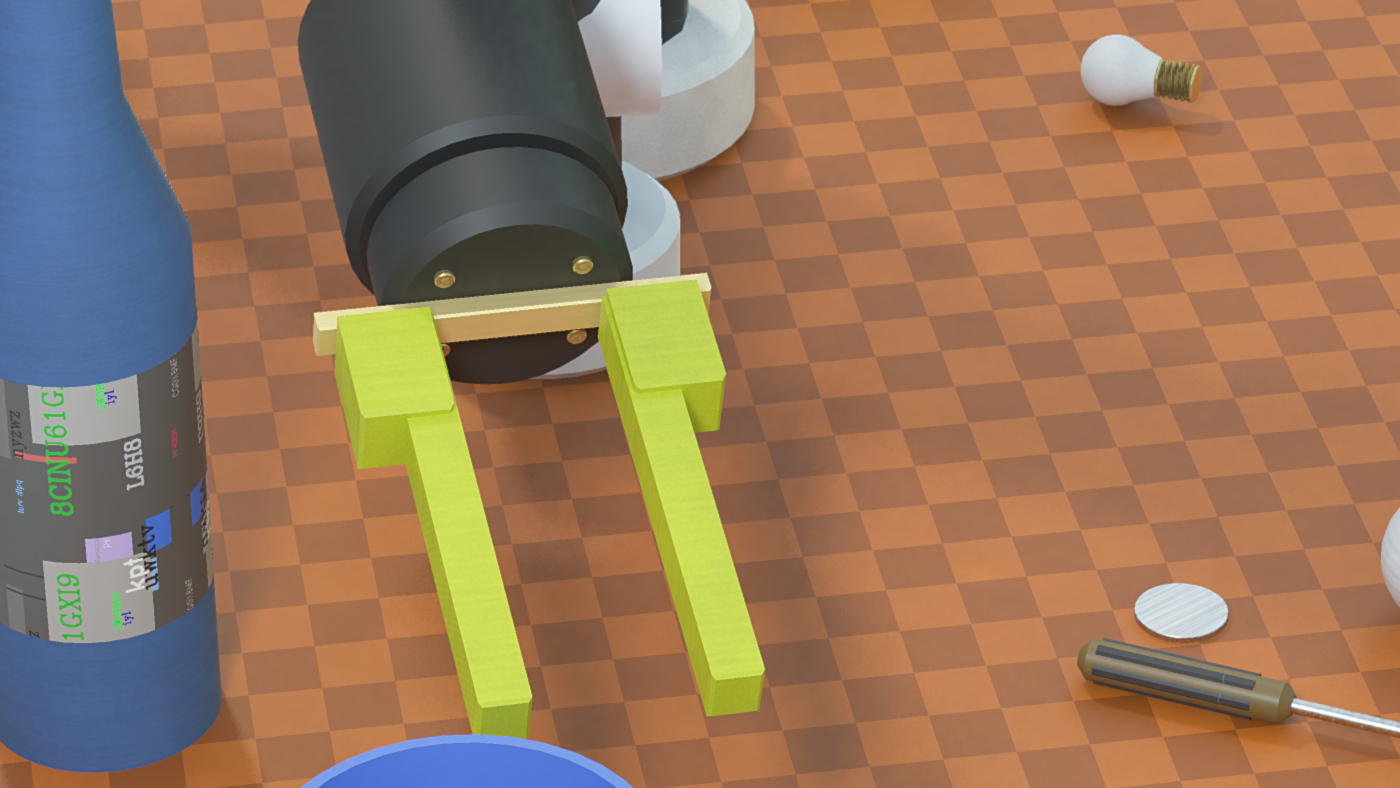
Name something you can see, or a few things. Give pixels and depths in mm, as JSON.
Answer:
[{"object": "bulb", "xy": [1135, 73], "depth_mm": 1606}, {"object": "screwdriver", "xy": [1209, 686], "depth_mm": 1350}]

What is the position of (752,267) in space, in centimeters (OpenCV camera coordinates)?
(1.5, -3.7, 154.1)

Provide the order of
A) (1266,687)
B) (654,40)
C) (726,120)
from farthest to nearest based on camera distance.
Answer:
(726,120), (654,40), (1266,687)

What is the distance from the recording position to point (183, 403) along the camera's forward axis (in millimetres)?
1297

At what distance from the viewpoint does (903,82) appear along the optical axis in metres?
1.632

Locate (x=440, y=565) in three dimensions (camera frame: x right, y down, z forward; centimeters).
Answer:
(-6.0, 4.0, 122.6)

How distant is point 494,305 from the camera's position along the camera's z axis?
50.53 inches

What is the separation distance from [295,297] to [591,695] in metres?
0.214

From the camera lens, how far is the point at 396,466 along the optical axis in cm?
145.4

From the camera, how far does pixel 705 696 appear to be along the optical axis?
121.4cm

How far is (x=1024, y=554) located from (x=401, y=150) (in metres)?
0.229

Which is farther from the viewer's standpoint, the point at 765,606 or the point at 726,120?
the point at 726,120

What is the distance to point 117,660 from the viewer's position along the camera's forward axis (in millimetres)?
1319

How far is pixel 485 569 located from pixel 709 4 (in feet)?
1.361

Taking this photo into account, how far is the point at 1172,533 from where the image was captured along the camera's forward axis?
4.673 feet

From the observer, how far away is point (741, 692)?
1.210 meters

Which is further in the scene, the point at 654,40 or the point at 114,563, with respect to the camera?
the point at 654,40

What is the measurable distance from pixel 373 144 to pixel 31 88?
9.1 cm
